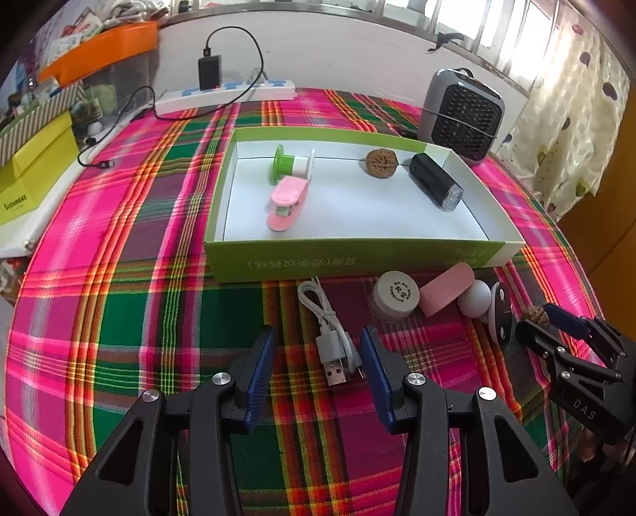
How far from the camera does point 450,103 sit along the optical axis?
0.223m

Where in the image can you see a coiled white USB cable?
[330,337]

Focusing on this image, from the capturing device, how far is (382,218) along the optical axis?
188mm

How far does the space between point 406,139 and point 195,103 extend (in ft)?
1.128

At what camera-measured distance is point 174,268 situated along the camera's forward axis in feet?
0.457

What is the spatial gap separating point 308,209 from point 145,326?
13.9cm

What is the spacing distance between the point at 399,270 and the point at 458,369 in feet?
0.246

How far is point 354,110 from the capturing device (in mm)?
357

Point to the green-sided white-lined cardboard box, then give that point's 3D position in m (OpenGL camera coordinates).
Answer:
(358,260), at (0.022, 0.005, -0.134)

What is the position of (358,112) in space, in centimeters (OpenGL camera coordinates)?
(6.9, 26.7, -34.9)

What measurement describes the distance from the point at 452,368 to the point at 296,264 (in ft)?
0.370

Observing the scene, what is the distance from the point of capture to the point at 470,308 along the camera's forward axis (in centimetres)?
13.6

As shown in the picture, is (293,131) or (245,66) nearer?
(293,131)

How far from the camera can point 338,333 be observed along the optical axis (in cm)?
12.0

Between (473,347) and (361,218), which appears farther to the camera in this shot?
(361,218)

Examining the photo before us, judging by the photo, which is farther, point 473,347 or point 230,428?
point 473,347

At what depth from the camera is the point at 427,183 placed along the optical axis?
8.35 inches

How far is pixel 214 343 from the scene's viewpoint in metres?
0.118

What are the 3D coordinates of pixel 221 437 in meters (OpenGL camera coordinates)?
(-0.027, -0.047, -0.053)
